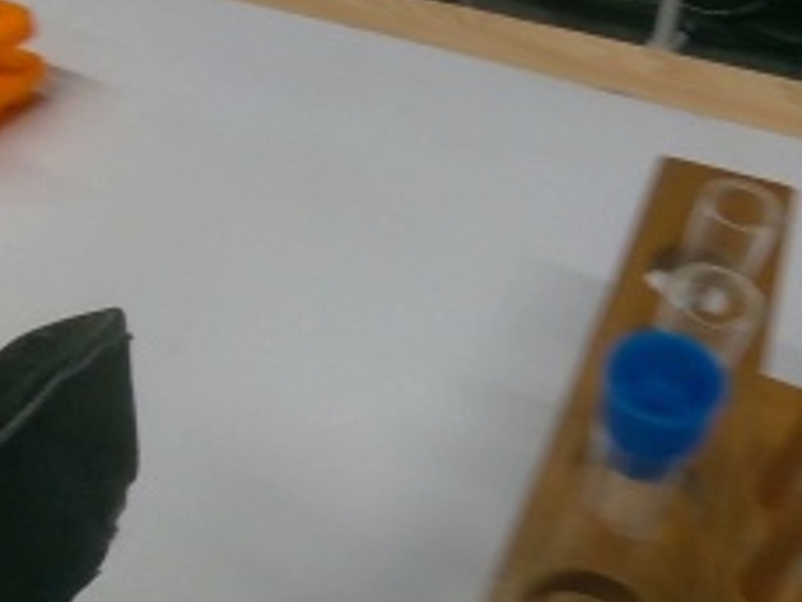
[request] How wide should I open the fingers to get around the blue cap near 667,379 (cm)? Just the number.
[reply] 1.5
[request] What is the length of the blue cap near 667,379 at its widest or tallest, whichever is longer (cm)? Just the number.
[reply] 2.1
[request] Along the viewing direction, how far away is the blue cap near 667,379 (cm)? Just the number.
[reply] 10.6
